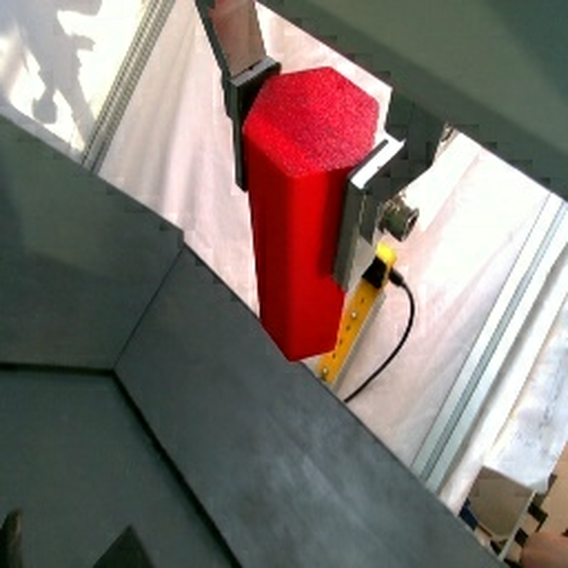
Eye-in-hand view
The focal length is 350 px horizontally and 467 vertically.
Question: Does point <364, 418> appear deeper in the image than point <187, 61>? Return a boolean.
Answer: false

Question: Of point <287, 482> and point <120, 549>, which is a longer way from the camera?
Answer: point <287, 482>

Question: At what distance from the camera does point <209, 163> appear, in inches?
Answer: 31.5 inches

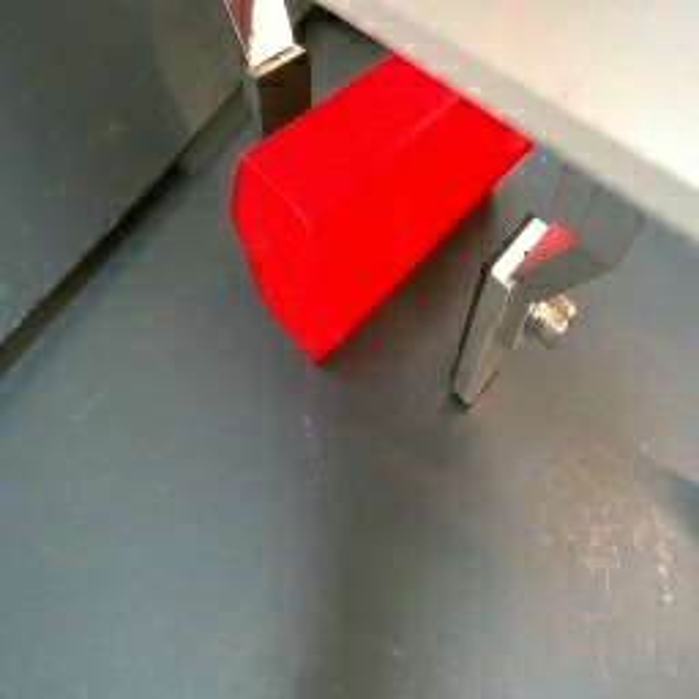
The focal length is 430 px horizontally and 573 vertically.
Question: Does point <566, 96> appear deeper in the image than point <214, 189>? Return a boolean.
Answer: false

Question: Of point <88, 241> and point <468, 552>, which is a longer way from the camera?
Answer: point <88, 241>

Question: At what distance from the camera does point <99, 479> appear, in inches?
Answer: 4.6 inches

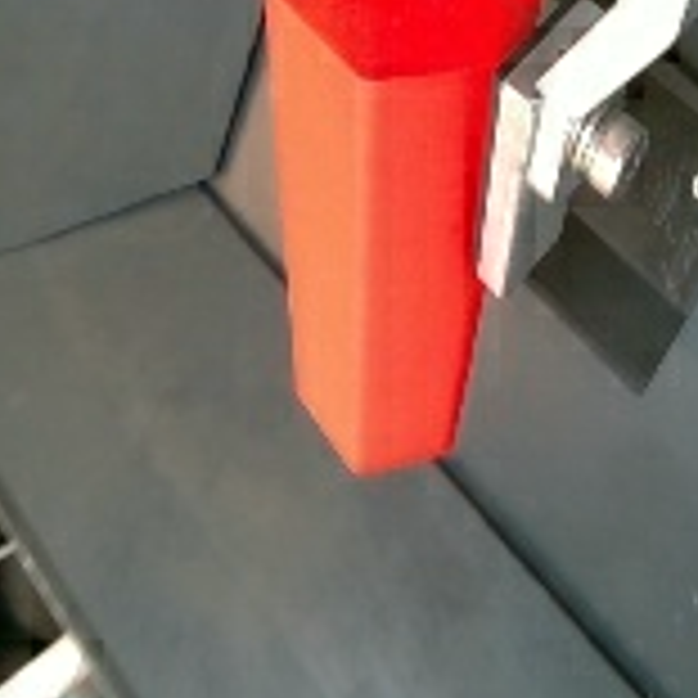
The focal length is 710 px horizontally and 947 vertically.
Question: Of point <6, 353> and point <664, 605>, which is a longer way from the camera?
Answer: point <6, 353>

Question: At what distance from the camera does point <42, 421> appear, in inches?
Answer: 18.9 inches

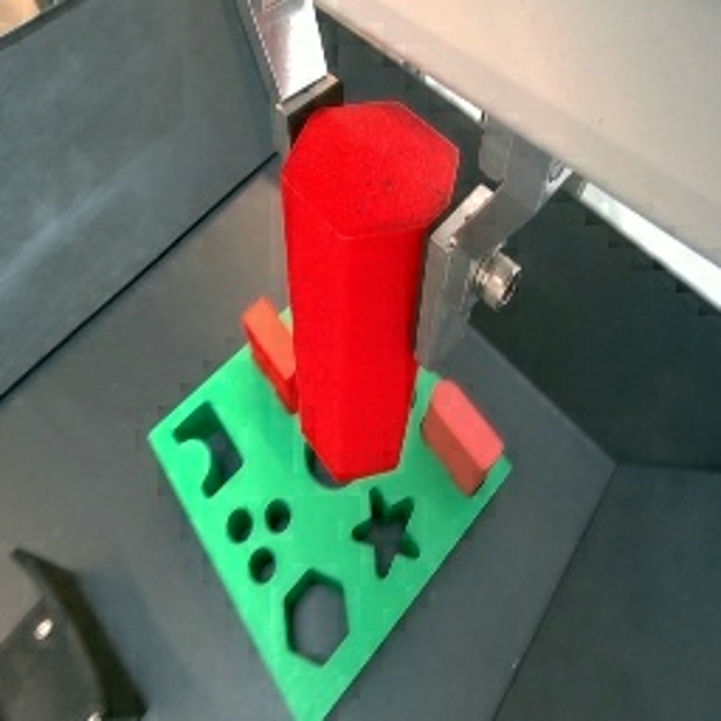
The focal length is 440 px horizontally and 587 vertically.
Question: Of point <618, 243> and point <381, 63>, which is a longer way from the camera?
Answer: point <381, 63>

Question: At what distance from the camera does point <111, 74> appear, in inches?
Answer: 19.1 inches

